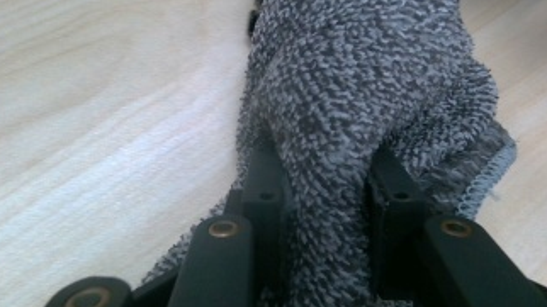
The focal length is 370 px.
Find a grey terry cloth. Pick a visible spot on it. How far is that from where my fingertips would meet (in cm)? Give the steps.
Where the fingertips would meet: pixel (315, 172), depth ≈ 11.4 cm
Grey terry cloth: pixel (367, 78), depth ≈ 7.5 cm
Ahead = object depth - fingertip depth = 7.5 - 11.4 = -3.9 cm
Right of the fingertips ≈ 0.7 cm
Down from the fingertips ≈ -2.2 cm
Distance = √(ahead² + right² + down²) = √((-3.9)² + 0.7² + (-2.2)²) = 4.5 cm
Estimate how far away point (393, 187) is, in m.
0.070
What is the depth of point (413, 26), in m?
0.079
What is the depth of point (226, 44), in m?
0.129
